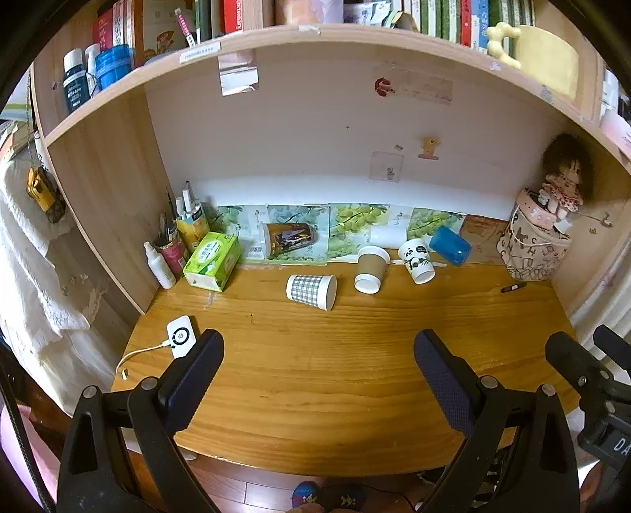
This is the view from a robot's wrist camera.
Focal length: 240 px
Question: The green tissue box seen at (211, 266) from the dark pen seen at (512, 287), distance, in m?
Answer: approx 0.737 m

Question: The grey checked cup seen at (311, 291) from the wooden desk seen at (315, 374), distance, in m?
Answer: approx 0.152 m

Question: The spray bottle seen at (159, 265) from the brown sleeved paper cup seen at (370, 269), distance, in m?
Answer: approx 0.471 m

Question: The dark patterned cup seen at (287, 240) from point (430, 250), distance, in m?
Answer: approx 0.372 m

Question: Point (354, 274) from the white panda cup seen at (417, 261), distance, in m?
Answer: approx 0.145 m

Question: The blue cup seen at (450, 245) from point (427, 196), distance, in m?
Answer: approx 0.135 m

